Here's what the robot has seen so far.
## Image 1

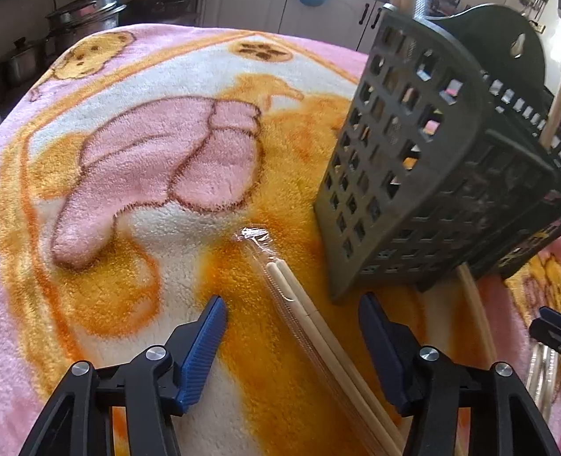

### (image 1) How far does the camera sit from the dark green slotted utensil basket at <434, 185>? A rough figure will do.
7 cm.

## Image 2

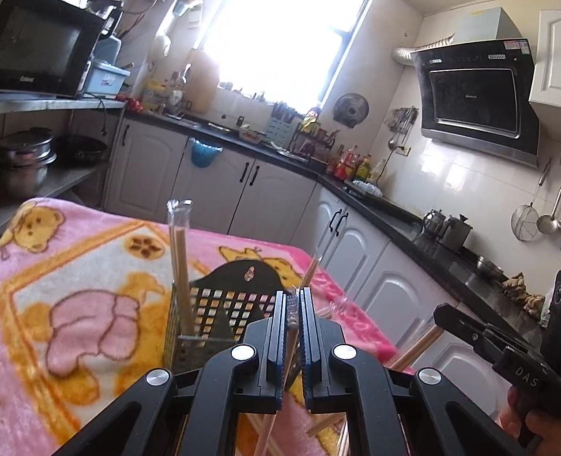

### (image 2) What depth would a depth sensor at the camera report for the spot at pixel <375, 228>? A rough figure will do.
105 cm.

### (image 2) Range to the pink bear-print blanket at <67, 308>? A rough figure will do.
29 cm.

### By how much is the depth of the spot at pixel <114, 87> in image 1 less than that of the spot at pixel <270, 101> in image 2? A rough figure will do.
177 cm.

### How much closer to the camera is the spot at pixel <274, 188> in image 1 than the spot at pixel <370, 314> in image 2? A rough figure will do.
76 cm.

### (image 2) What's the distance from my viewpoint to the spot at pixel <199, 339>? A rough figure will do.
24 cm.

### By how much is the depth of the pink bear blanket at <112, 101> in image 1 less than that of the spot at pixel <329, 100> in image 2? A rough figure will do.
183 cm.

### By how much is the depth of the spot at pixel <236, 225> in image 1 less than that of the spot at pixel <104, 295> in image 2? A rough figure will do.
20 cm.

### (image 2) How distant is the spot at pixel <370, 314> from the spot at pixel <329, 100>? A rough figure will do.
175 cm.

